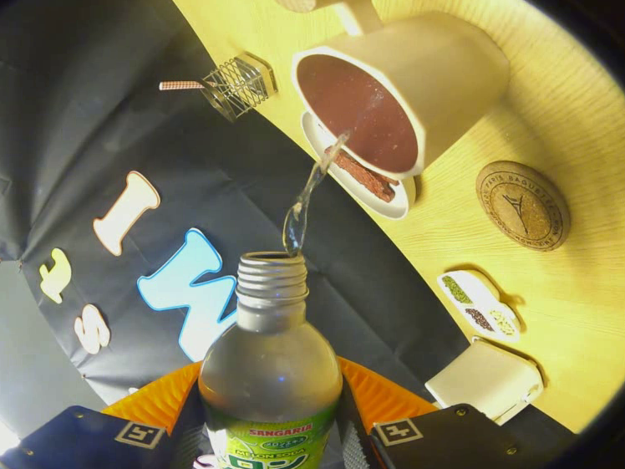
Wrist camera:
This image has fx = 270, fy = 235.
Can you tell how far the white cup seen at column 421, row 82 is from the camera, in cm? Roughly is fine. 6 centimetres.
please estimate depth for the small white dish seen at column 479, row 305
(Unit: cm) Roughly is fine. 30 centimetres.
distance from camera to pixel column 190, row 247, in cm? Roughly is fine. 64 centimetres.
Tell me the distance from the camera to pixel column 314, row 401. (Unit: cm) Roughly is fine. 9 centimetres.
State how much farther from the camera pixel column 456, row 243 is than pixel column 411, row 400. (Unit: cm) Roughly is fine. 18 centimetres.
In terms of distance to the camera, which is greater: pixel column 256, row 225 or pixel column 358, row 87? Pixel column 256, row 225.
